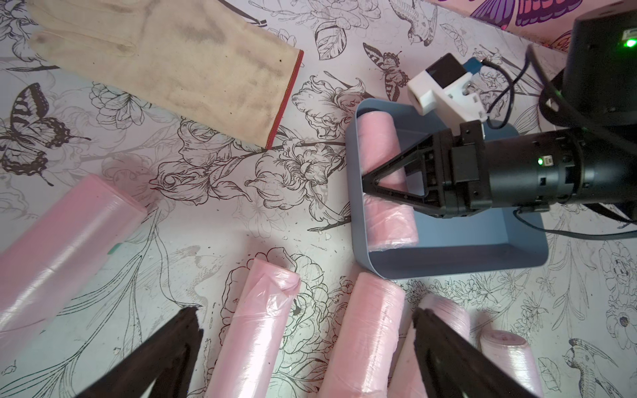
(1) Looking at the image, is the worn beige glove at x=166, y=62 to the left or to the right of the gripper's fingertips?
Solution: left
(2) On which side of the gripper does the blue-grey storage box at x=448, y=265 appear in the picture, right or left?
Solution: right
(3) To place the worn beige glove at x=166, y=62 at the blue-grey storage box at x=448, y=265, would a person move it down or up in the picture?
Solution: down
